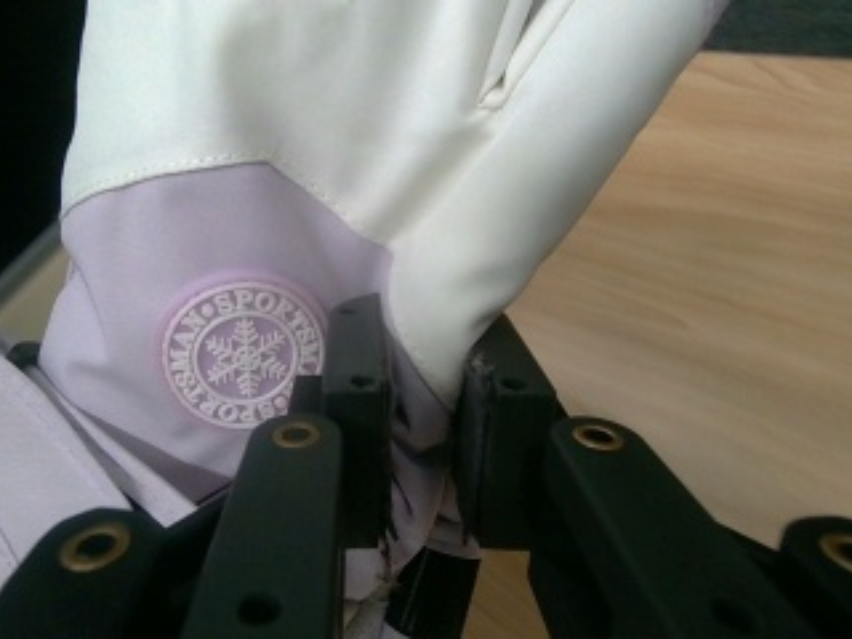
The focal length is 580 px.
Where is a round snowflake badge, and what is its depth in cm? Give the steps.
Location: (243, 352)
Endpoints: (190, 411), (287, 291)
Span in pixels = sqrt((287 - 190)**2 + (411 - 291)**2) = 154 px
True span ~ 2.6 cm
Depth = focal length * true span / span in pixels = 580 * 2.6 / 154 = 9.8 cm
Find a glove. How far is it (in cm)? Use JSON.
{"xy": [326, 107], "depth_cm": 8.7}
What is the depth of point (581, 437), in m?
0.07
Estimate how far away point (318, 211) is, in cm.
9.3
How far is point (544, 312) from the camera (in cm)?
29.5
